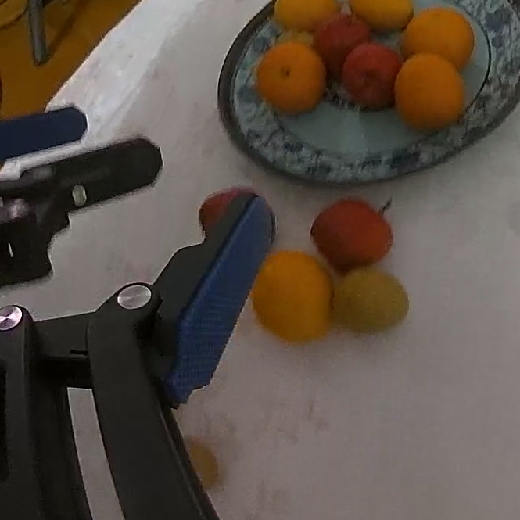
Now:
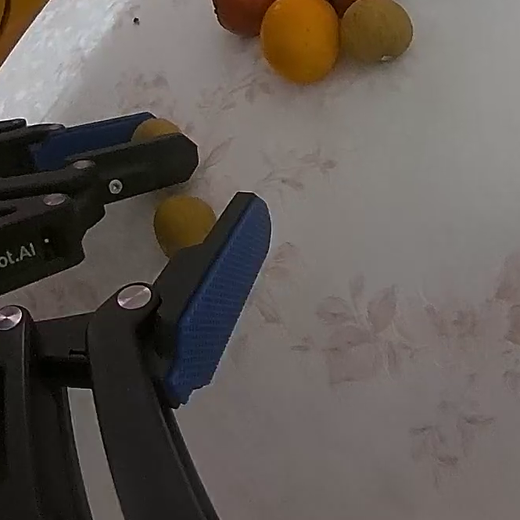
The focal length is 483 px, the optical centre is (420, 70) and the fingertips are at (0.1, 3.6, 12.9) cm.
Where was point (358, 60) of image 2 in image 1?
[351, 327]
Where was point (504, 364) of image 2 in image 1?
out of view
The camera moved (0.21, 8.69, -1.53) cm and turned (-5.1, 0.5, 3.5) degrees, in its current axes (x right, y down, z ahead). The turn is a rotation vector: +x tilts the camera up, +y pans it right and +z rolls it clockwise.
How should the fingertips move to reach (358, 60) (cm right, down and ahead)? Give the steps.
Same point in image 1: (351, 327)
Lens distortion: too large to triangulate
Depth by eye ≈ 18.4 cm
Right of the camera = (x - centre x) * depth / focal length = (358 - 420) * 18.4 / 483 = -2.4 cm
Down from the camera = (y - centre y) * depth / focal length = (60 - 70) * 18.4 / 483 = -0.4 cm
Offset = (right, down, depth) - fingertips = (-2.4, -0.4, 18.4) - (0.1, 3.6, 12.9) = (-2.5, -4.0, 5.5) cm
Is that point where the fingertips would close? no
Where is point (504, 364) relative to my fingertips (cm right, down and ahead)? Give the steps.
Same point in image 1: out of view, so can't triangulate
Depth by eye ≈ 11.4 cm
Right of the camera ≈ 2.3 cm
Down from the camera ≈ 8.1 cm
Offset = (right, down, depth) - fingertips = (2.3, 8.1, 11.4) - (0.1, 3.6, 12.9) = (2.2, 4.5, -1.5) cm
Is that point where the fingertips would close? no
